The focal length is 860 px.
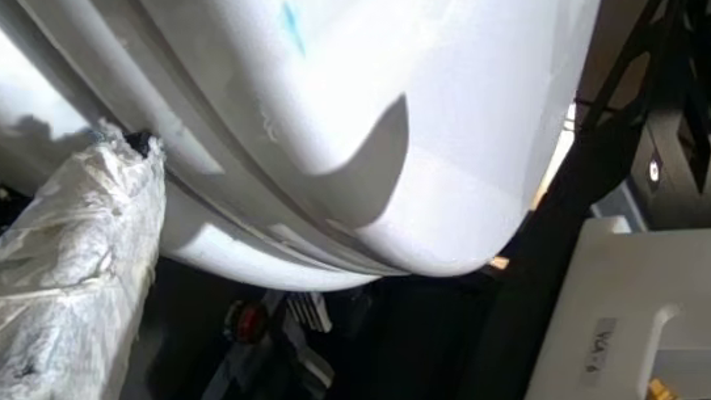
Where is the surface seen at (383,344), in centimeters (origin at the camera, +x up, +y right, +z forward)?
(-8.4, 1.7, 50.0)

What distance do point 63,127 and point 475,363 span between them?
0.346 m

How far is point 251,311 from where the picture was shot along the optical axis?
1.699ft

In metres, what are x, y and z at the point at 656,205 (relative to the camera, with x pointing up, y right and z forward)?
(-0.003, 0.186, 0.517)

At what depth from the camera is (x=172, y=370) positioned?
1.503 feet

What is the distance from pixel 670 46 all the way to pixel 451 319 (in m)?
0.247

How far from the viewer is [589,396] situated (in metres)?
0.388

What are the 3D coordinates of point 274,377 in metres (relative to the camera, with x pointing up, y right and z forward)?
(-0.127, -0.057, 0.620)

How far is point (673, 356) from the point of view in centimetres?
43.4

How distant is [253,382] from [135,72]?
48.6 cm

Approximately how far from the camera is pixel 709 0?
61.3cm

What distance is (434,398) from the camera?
0.461m

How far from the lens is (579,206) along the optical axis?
1.598ft

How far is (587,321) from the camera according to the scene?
0.420 meters

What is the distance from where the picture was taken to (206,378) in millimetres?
500
